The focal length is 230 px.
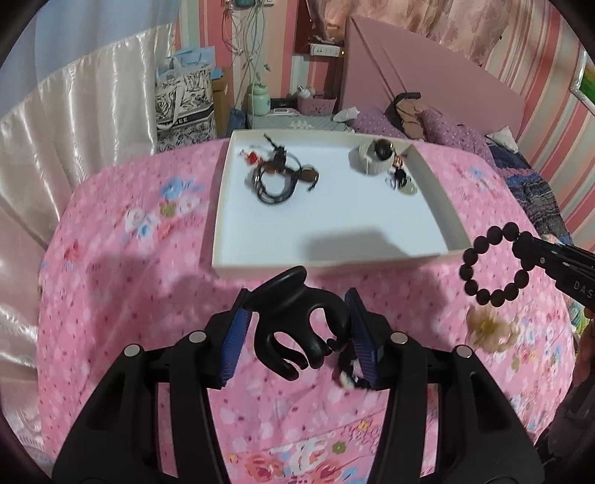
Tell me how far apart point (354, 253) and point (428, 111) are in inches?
43.22

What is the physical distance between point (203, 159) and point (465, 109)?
169.8cm

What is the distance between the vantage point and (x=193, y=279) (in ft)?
0.75

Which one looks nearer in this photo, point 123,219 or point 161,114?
point 123,219

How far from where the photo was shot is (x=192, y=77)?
0.55m

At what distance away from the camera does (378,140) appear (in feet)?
1.17

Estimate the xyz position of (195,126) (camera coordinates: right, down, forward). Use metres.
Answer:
(-0.350, -0.382, 0.666)

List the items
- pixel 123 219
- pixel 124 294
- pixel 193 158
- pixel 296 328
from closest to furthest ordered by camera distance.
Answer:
pixel 296 328, pixel 124 294, pixel 123 219, pixel 193 158

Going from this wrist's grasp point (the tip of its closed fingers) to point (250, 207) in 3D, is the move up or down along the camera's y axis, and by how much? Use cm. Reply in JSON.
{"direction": "up", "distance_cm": 7.4}

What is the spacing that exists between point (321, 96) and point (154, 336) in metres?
1.24

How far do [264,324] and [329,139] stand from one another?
346 millimetres

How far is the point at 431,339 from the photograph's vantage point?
214 mm

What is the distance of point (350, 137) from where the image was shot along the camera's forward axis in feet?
1.19

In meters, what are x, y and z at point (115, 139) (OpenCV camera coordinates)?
(-0.471, -0.254, 0.413)

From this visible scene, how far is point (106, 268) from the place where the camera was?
0.21m

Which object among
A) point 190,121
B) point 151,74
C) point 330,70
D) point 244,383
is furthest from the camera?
point 330,70

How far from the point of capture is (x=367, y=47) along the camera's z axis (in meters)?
0.78

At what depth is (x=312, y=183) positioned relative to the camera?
0.33 m

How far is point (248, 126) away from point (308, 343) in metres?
1.10

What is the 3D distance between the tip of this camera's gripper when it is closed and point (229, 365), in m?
0.07

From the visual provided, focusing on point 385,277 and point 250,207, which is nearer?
point 385,277

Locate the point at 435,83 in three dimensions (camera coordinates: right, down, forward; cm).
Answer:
(81.9, -91.2, 94.5)

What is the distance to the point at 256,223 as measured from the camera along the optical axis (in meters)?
0.28

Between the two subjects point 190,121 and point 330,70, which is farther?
point 330,70

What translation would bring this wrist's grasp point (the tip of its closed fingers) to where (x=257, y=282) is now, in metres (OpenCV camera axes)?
(-0.042, 0.012, 0.109)

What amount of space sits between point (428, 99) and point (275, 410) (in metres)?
1.53

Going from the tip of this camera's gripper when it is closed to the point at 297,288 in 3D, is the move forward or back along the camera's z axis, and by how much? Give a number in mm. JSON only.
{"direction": "back", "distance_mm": 30}
